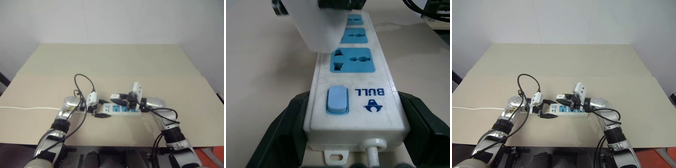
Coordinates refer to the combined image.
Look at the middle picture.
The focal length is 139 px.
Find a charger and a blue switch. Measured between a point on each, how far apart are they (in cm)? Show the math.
Charger: pixel (317, 29), depth ≈ 7.0 cm
Blue switch: pixel (337, 100), depth ≈ 7.9 cm
Offset in the image plane ≈ 3.8 cm
Depth offset = 7.9 − 7.0 = 0.9 cm
Distance = √(offset in the image plane² + depth offset²) = √(3.8² + 0.9²) = 3.9 cm
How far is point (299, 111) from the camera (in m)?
0.072
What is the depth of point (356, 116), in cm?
7.5
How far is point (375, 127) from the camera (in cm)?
7.0
